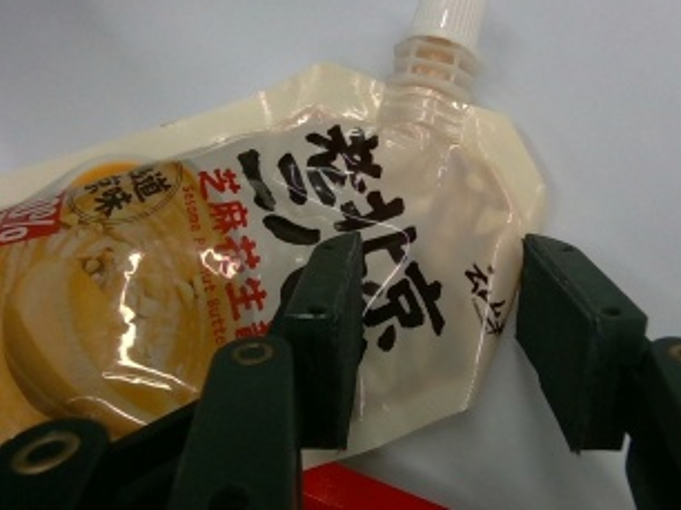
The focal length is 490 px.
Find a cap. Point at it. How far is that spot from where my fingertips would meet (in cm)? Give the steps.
Where the fingertips would meet: at (438, 270), depth ≈ 11.2 cm
Cap: at (448, 18), depth ≈ 11.8 cm
Ahead = object depth - fingertip depth = 11.8 - 11.2 = 0.6 cm
Right of the fingertips ≈ 0.3 cm
Down from the fingertips ≈ -6.1 cm
Straight-line distance = √(ahead² + right² + down²) = √(0.6² + 0.3² + (-6.1)²) = 6.1 cm
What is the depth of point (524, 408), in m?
0.106
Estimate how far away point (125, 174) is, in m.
0.115
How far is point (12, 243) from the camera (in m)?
0.099
